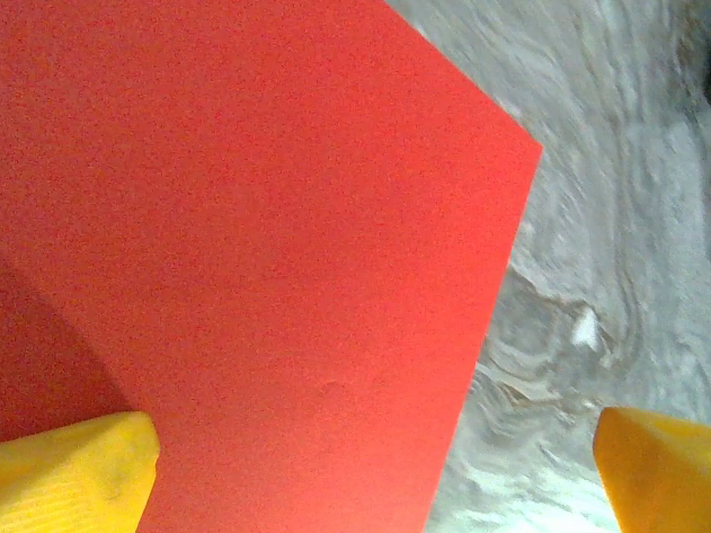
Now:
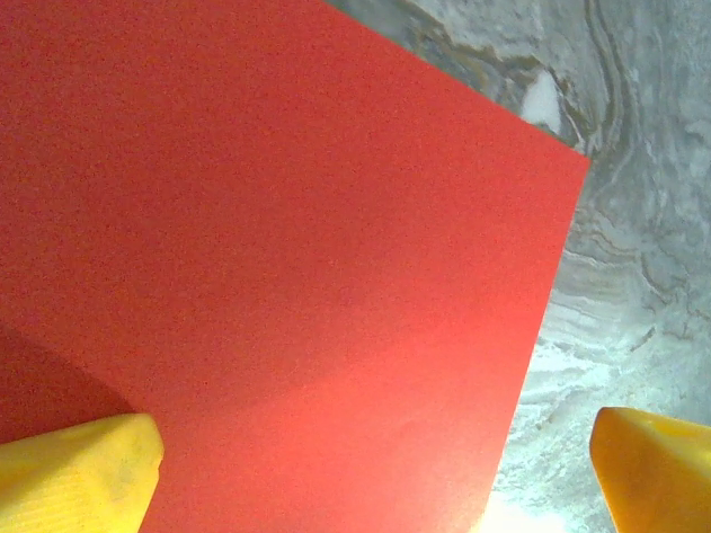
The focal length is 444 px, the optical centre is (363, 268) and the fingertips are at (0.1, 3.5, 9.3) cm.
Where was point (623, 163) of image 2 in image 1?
[634, 367]
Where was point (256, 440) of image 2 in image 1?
out of view
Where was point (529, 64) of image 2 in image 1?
[580, 305]
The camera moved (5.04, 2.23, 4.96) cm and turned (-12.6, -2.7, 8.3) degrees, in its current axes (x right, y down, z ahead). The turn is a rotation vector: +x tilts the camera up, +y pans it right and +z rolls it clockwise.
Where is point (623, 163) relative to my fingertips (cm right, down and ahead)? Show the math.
Same point in image 1: (634, 367)
Lens distortion: small
Without the rotation = (634, 367) rotated by (12.6, 2.7, -8.3) degrees = (664, 228)
Shift in y = 228 - 163 = 65 px
Pixels from centre = 228 - 268 = -40 px
Depth = (focal length * move down - pixels from centre * move ahead) / shift = (444 * 2.23 - (-40) * 4.96) / 65 = (990.12 - (-198.4)) / 65 = 1188.52 / 65 = 18.3 cm
Right of the camera ~ 10.9 cm
Down from the camera ~ -4.4 cm
From the fingertips = (right, down, depth) - fingertips = (10.9, -4.4, 18.3) - (0.1, 3.5, 9.3) = (10.8, -7.9, 9.0) cm
Between the fingers? no
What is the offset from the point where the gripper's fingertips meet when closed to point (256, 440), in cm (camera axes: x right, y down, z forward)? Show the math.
Same point in image 1: out of view, so can't triangulate
Depth ~ 10.8 cm
Right of the camera = (x - centre x) * depth / focal length = (256 - 363) * 10.8 / 444 = -2.6 cm
Down from the camera = (y - centre y) * depth / focal length = (440 - 268) * 10.8 / 444 = 4.2 cm
From the fingertips = (right, down, depth) - fingertips = (-2.6, 4.2, 10.8) - (0.1, 3.5, 9.3) = (-2.7, 0.7, 1.5) cm
Between the fingers? maybe
